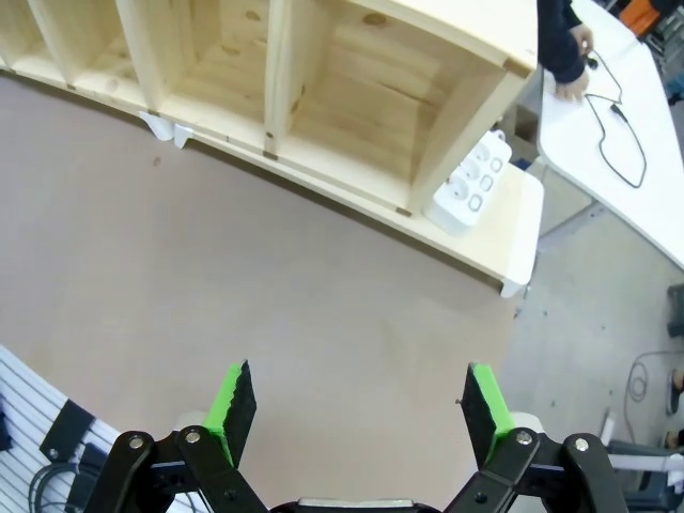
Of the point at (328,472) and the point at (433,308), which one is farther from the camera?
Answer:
The point at (433,308).
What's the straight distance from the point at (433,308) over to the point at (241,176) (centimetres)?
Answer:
Around 33.5 centimeters.
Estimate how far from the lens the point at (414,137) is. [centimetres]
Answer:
Around 53.4 centimeters.
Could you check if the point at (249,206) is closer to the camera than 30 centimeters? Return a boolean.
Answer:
False
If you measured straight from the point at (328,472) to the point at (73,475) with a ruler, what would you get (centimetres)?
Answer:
Around 44.1 centimeters.
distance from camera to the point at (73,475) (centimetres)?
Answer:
Around 46.3 centimeters.
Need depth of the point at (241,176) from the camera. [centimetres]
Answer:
Around 54.0 centimeters.
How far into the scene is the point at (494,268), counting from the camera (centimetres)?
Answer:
Around 51.2 centimeters.
